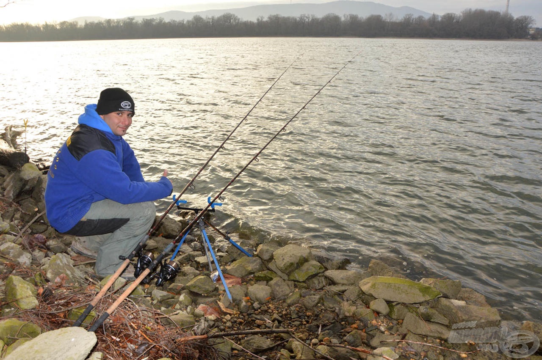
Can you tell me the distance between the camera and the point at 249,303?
14.9 ft

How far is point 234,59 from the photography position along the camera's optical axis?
130 feet

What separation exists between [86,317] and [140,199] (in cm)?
149

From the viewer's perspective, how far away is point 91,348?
2.33 meters

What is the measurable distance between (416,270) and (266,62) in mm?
32608

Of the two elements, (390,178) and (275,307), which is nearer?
(275,307)

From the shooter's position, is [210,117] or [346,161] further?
[210,117]

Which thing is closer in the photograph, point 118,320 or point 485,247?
point 118,320

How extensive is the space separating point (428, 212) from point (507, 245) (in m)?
1.43

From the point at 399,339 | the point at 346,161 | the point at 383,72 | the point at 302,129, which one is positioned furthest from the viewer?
the point at 383,72

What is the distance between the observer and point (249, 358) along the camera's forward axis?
3.31 metres

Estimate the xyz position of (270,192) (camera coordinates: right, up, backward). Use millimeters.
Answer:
(-5, -272, -8531)

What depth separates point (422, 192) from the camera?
8.24m

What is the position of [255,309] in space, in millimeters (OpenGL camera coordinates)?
(-183, -1489, -4434)

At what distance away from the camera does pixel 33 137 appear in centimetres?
1212

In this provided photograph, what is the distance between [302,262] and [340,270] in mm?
547

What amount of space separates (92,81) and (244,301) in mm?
23521

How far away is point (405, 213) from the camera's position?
7453mm

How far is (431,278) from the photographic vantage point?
17.7 feet

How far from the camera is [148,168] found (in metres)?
9.75

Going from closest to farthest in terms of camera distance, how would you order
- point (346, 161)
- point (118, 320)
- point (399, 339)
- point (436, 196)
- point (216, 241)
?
point (118, 320)
point (399, 339)
point (216, 241)
point (436, 196)
point (346, 161)

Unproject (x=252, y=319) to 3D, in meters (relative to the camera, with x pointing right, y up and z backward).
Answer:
(-0.20, -1.53, -4.22)

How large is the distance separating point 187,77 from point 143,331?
24962 millimetres
